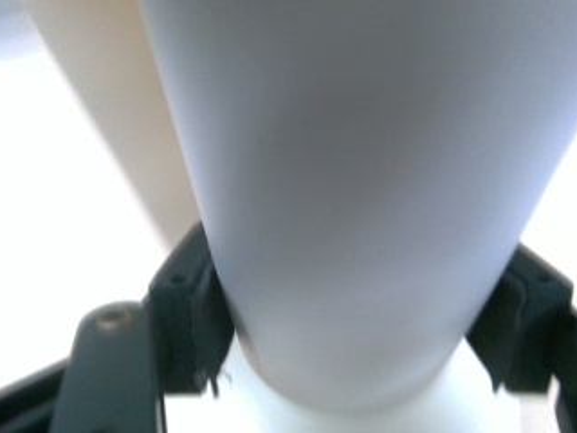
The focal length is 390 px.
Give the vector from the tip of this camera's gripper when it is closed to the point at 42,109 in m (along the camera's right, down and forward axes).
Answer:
(-0.196, -0.086, 0.181)

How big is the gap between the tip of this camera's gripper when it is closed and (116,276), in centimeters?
12.0

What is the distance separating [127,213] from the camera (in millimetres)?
209

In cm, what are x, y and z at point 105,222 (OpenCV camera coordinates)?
(-9.5, 0.3, 20.7)

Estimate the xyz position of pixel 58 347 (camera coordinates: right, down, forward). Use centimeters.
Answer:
(-9.4, 5.4, 16.3)

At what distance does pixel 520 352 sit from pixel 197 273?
6.3 cm

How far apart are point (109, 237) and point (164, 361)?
0.483 feet

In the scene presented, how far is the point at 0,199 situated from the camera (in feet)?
0.758

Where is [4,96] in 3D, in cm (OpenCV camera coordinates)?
(-22.1, -9.4, 31.1)

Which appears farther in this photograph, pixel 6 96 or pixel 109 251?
pixel 6 96

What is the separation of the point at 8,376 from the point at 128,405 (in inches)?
5.40

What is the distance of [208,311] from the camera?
0.075 meters

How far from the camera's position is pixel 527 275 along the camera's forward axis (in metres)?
0.071

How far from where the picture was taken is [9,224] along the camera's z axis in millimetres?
215

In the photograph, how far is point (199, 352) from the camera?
7.2cm

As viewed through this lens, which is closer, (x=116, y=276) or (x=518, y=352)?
(x=518, y=352)

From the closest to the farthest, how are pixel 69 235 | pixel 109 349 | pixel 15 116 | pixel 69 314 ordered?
pixel 109 349 < pixel 69 314 < pixel 69 235 < pixel 15 116

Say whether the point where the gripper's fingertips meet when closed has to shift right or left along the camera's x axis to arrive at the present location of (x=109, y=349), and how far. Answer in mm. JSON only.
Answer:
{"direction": "left", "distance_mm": 42}

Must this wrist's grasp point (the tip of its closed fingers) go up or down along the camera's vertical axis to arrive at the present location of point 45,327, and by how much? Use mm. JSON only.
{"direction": "down", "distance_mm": 41}

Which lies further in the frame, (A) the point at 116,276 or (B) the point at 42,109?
(B) the point at 42,109

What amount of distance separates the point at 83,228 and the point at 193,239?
0.148 meters

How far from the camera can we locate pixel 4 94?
12.29 inches

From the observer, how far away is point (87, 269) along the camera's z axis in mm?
188

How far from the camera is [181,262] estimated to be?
0.254 ft

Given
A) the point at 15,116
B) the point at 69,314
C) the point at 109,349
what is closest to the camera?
the point at 109,349

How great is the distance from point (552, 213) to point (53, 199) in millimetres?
263
